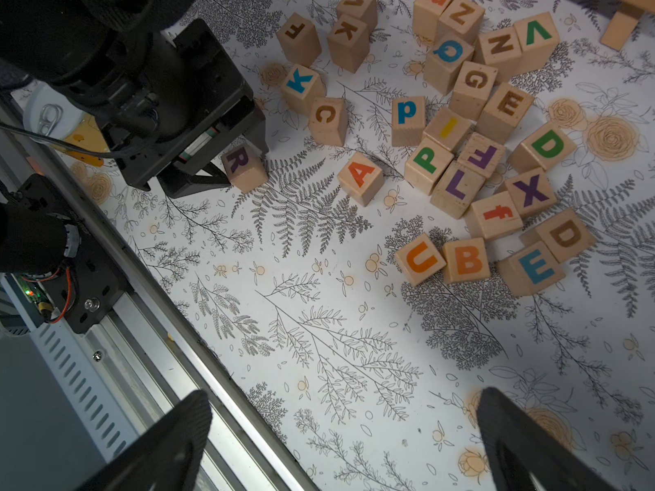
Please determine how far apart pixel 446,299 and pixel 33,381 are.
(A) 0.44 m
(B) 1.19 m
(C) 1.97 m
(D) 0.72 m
A
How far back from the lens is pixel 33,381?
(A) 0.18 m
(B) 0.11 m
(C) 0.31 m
C
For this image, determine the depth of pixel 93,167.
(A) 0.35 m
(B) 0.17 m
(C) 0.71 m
A
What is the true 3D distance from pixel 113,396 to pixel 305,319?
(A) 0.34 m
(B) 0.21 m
B
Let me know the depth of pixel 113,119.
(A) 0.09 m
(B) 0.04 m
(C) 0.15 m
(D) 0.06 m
C
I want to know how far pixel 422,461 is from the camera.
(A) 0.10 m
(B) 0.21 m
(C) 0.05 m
B
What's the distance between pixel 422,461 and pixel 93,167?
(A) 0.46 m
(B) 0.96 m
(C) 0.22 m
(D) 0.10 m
A
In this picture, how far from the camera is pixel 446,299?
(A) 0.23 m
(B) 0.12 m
A
